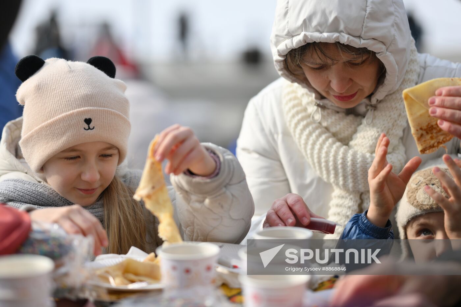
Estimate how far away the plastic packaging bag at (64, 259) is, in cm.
233.1
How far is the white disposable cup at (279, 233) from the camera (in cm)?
241.8
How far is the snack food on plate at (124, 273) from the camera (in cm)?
243.5
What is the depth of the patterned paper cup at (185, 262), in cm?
233.0
